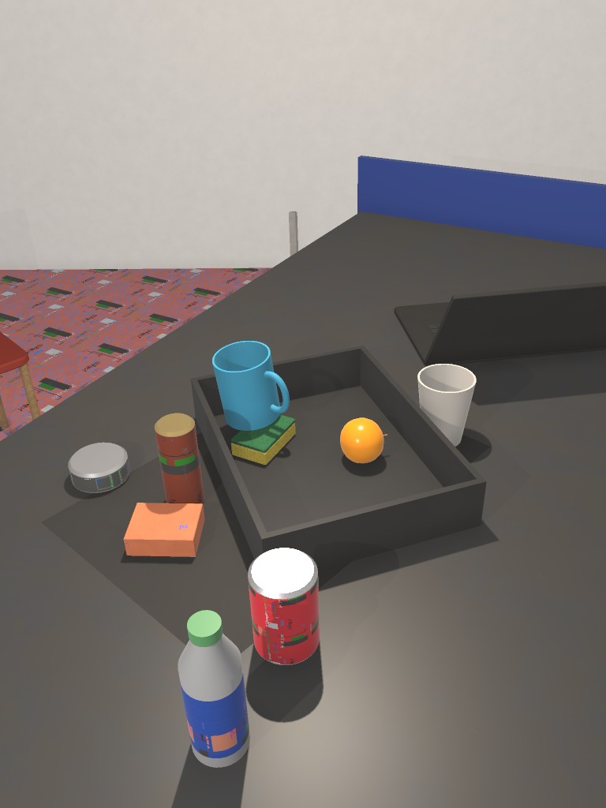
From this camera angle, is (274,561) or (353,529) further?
(353,529)

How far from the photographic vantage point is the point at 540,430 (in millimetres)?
1178

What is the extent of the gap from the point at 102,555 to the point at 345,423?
0.437 m

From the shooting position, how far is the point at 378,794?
69.0 centimetres

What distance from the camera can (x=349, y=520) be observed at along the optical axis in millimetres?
907

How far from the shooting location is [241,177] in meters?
3.909

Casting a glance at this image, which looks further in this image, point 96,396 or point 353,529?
point 96,396

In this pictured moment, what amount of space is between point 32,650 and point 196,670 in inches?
11.25

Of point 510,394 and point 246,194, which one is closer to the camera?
point 510,394

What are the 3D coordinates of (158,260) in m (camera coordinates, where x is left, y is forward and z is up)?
(0.807, 4.180, 0.802)

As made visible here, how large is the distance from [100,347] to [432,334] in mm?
2308

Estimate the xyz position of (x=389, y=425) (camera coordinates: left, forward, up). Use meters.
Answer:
(-0.138, 1.195, -0.035)

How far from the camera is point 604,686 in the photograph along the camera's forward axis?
2.561ft

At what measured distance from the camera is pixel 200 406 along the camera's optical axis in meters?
1.147

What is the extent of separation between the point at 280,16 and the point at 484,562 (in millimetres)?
3272

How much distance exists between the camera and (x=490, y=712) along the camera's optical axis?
759mm

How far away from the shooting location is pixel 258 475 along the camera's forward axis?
109.5cm
